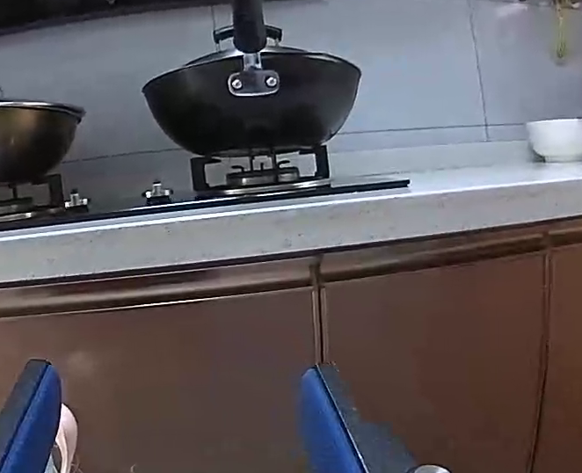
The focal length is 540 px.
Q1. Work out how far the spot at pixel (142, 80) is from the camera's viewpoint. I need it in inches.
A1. Approx. 40.5 inches.

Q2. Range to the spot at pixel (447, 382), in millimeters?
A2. Approx. 596 millimeters.

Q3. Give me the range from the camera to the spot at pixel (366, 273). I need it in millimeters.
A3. Approx. 554 millimeters.

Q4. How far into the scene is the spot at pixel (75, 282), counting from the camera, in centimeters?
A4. Approx. 49.4 centimeters.

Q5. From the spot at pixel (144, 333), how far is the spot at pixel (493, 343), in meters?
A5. Approx. 0.396 meters.

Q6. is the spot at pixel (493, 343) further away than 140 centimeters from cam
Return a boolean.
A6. False

